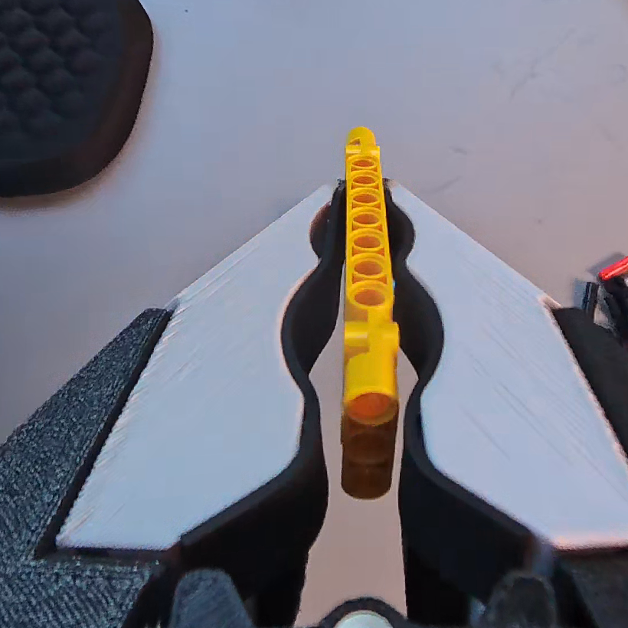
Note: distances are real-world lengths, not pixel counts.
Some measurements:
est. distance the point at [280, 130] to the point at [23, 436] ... 238 millimeters
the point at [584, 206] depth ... 259 millimeters
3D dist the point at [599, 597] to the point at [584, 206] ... 232 millimeters
